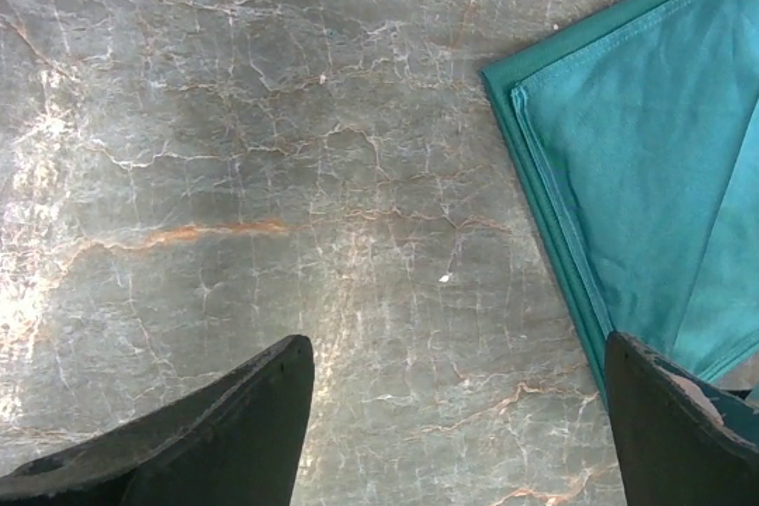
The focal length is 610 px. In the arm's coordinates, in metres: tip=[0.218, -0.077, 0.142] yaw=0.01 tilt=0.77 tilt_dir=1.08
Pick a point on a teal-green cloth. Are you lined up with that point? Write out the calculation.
Teal-green cloth: pixel (675, 108)
Where the gripper would land, going straight down: (329, 255)
Gap right in the image ≈ 0.191 m
Gap up in the image ≈ 0.065 m
Image right, in the arm's axes = (cos(yaw), sin(yaw)) = (cos(0.01), sin(0.01)) = (1.000, 0.010)
Image up, in the arm's axes = (-sin(yaw), cos(yaw)) = (-0.010, 1.000)
Move = gap right · image right + gap up · image up = 0.191 · (1.000, 0.010) + 0.065 · (-0.010, 1.000) = (0.190, 0.067) m
Target = tip + move = (0.218, -0.077) + (0.190, 0.067) = (0.408, -0.010) m
Length of the move = √(0.190² + 0.067²) = 0.201 m
Lined up (within 0.02 m)? 0.201 ≥ 0.02, so no
